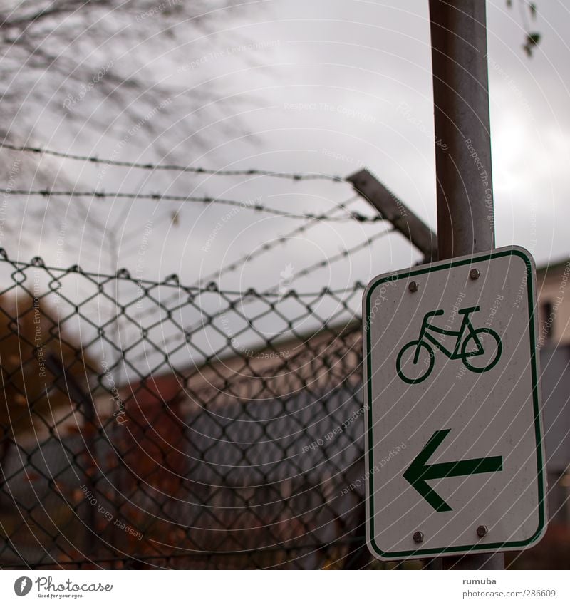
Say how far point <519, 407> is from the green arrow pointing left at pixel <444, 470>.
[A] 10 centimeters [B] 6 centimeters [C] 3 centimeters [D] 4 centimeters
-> [A]
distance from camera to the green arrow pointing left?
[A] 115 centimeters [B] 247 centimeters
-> [A]
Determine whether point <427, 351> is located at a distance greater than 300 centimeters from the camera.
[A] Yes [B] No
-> [B]
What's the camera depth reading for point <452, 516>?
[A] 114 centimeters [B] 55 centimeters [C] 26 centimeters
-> [A]
